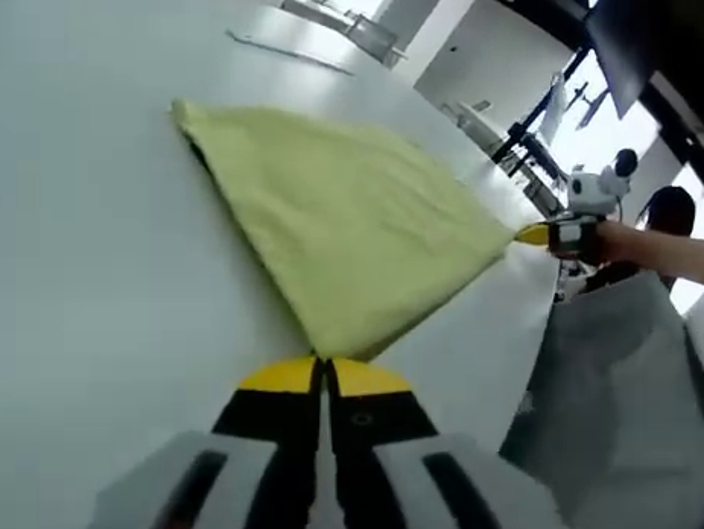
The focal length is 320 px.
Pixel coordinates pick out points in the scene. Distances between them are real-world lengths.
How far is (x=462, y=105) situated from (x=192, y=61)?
2.542 m

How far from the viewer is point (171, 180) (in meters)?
0.161

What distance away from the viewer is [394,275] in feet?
0.668

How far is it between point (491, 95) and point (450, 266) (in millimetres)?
5290

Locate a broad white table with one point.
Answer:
(3,233)

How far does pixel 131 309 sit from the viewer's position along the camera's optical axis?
0.109 metres

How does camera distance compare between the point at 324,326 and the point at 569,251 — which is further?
the point at 569,251

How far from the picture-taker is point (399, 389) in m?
0.099

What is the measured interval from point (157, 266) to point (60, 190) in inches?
2.83

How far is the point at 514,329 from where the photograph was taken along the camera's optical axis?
0.922 feet

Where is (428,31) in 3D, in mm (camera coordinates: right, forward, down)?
(1188, 3599, -3258)

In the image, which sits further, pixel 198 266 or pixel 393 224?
pixel 393 224

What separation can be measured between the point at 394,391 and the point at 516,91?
5.440m

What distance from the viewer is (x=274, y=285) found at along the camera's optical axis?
0.160 m

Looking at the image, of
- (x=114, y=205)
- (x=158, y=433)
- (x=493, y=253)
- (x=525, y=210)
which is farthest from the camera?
(x=525, y=210)

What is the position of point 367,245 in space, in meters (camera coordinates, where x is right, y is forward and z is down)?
(0.010, 0.207, -0.012)

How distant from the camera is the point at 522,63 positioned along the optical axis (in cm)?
381.8

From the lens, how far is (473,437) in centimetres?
16.8

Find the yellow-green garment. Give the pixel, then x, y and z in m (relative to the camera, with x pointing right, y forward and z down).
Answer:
(344, 210), at (-0.005, 0.217, -0.037)
